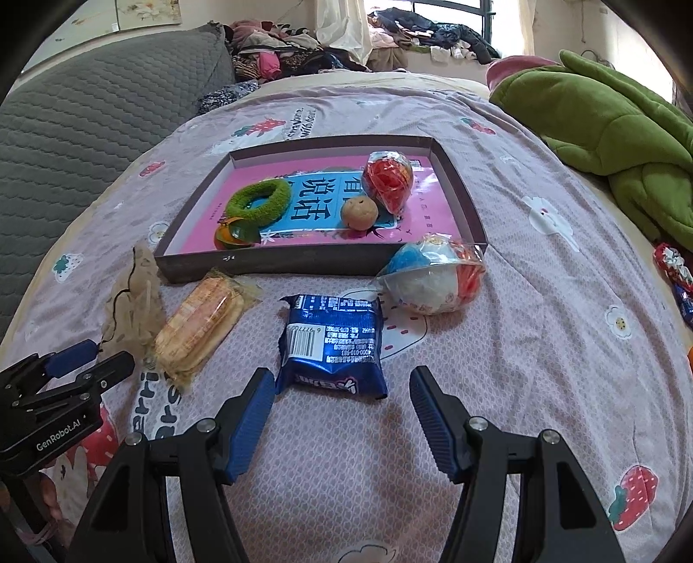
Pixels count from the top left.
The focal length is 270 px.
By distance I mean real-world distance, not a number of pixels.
The Euclidean distance from point (156, 203) to point (276, 319) measures 12.8 inches.
The Euclidean distance from point (202, 328) to point (456, 466) measures 6.3 inches.
The Euclidean distance from point (255, 505) to point (538, 391) measures 7.1 inches.
